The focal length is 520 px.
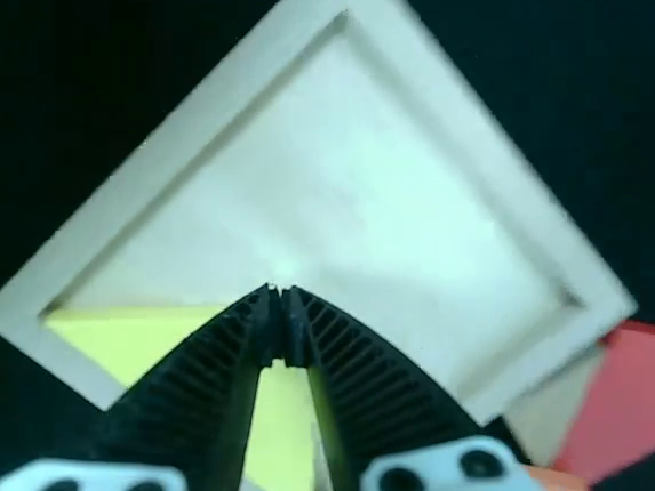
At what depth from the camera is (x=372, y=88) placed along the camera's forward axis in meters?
0.126

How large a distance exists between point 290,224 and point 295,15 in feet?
0.166

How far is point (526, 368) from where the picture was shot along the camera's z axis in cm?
15.6

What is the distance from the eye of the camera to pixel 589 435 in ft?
0.536

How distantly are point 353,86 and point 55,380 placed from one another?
0.112 m

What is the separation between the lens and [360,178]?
0.133m

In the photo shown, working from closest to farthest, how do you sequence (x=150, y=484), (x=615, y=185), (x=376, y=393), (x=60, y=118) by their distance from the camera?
1. (x=150, y=484)
2. (x=376, y=393)
3. (x=60, y=118)
4. (x=615, y=185)

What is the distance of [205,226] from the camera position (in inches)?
5.24

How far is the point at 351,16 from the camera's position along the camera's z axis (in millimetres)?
120

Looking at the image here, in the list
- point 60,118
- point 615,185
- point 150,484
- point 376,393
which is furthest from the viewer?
point 615,185

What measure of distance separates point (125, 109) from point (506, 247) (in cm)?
10.5

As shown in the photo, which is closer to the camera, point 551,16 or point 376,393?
point 376,393

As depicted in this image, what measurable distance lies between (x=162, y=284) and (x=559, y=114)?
0.368 feet

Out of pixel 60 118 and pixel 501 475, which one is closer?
pixel 501 475

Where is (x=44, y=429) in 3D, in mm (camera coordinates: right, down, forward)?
(-79, 52, 147)

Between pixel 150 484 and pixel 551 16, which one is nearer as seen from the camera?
pixel 150 484

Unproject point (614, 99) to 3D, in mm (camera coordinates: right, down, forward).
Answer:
(74, -38, 134)

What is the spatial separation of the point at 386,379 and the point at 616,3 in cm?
10.7

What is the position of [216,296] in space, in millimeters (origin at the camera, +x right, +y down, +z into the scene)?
(-30, 14, 140)

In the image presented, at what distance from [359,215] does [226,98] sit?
0.145 feet

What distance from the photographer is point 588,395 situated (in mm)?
158

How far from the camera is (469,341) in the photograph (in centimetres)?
15.2

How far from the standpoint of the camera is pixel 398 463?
0.077 m
